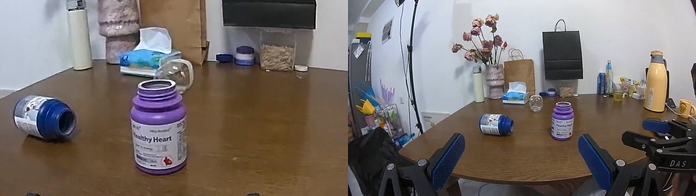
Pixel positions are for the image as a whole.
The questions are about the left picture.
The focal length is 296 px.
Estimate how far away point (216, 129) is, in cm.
42.8
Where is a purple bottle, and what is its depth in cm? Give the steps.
Location: (158, 136)
Edges: (131, 127), (186, 125)
Apparent size = √((186 - 131)² + (127 - 125)²) = 55 px
Real size ≈ 6.0 cm
Depth = focal length · real size / apparent size = 296 · 6.0 / 55 = 32.3 cm
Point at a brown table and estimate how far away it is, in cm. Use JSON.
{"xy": [291, 150], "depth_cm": 35.0}
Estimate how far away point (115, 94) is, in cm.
62.4
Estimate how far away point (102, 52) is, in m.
1.035
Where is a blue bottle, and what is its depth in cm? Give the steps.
Location: (42, 118)
Edges: (39, 139), (50, 97)
Apparent size = √((50 - 39)² + (139 - 97)²) = 43 px
Real size ≈ 6.4 cm
Depth = focal length · real size / apparent size = 296 · 6.4 / 43 = 44.1 cm
